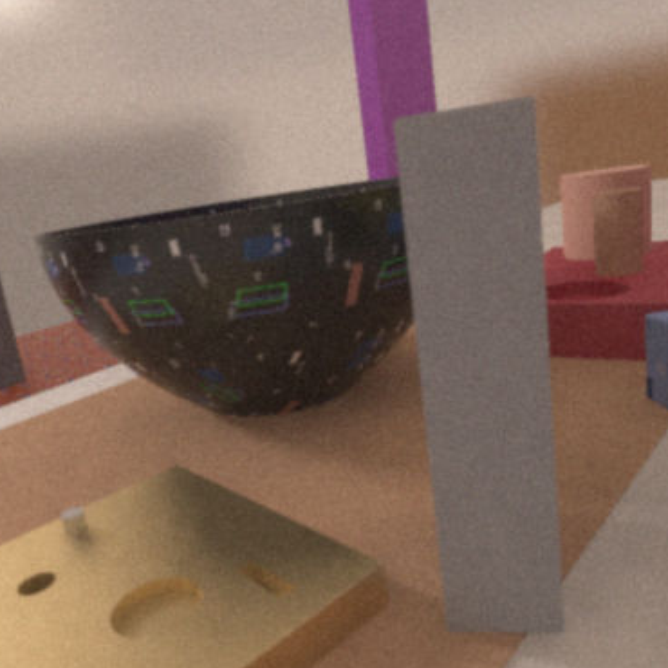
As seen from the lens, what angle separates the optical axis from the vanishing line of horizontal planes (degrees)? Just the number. 14
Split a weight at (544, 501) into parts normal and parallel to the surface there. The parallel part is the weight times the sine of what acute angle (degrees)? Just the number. 90
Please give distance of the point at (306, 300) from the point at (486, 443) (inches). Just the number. 4.5
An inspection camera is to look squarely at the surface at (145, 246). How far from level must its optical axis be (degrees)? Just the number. 4
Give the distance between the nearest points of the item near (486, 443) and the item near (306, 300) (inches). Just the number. 2.1
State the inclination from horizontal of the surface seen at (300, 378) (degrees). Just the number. 46
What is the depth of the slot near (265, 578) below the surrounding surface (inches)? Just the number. 0.2
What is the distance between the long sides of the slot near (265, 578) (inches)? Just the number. 0.2
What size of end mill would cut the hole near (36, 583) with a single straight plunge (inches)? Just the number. 0.4
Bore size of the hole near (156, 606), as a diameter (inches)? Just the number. 0.9
